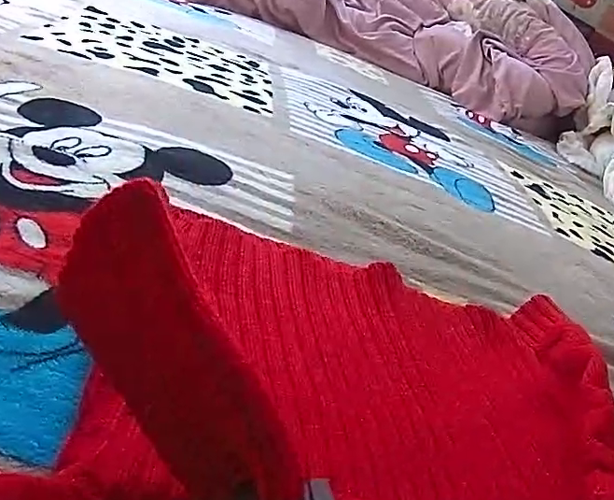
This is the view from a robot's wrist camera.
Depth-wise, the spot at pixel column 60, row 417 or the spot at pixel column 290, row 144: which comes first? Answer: spot at pixel column 60, row 417
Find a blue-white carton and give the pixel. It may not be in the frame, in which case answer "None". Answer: None
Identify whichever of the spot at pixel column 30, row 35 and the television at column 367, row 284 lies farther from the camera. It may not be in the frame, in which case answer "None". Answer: None
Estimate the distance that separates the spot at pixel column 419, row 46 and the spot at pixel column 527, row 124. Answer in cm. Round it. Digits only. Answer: 28
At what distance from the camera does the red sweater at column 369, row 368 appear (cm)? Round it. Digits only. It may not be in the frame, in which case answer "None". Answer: 31
